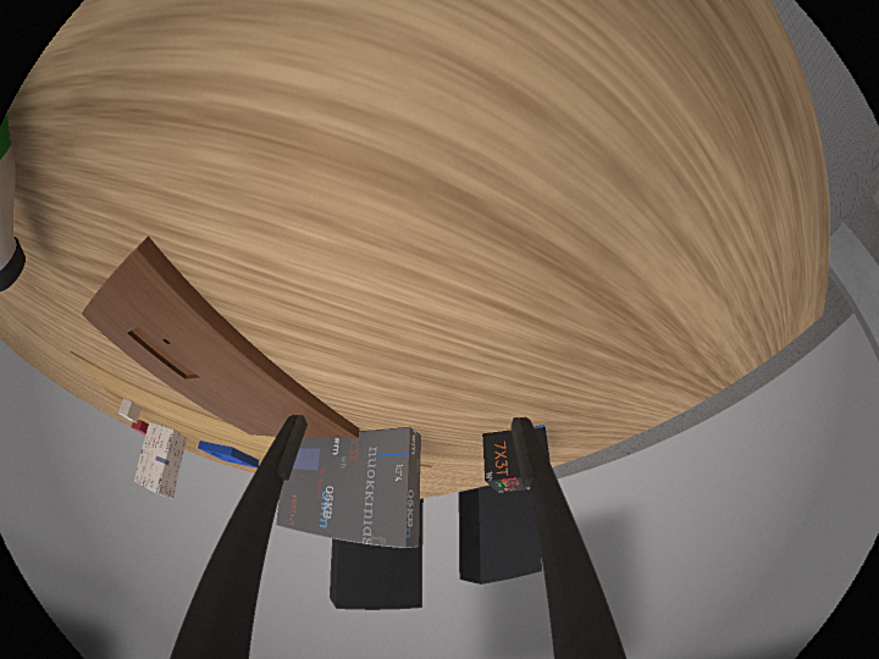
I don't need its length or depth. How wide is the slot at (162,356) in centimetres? 2.3 cm.
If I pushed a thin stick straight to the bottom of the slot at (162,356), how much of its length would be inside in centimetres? 0.3 cm.
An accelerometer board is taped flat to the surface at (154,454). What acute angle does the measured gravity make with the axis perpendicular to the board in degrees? 90°.
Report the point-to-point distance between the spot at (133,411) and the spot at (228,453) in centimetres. 15.9 cm.
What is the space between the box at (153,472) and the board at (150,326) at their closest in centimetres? 24.7 cm.
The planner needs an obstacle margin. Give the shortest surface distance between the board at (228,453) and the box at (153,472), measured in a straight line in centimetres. 3.5 cm.
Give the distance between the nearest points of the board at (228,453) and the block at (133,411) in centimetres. 11.4 cm.
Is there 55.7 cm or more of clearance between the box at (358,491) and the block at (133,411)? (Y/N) N.
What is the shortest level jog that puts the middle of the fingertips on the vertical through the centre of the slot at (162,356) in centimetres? 16.4 cm.
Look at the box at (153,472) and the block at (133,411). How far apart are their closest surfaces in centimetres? 7.5 cm.
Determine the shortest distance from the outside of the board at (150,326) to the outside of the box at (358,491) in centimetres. 0.5 cm.
